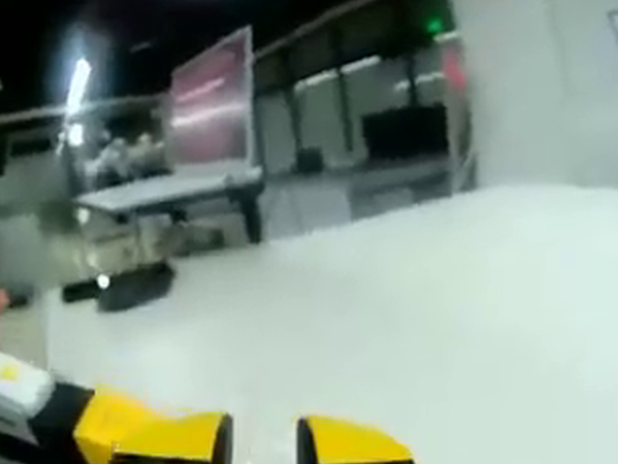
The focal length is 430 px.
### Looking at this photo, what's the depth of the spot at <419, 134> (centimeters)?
332.6 centimeters.

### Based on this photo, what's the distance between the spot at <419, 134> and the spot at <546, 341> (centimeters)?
322.7 centimeters.

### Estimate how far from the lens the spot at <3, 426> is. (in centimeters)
11.6 centimeters.

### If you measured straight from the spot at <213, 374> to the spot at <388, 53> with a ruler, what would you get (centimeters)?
389.9 centimeters.

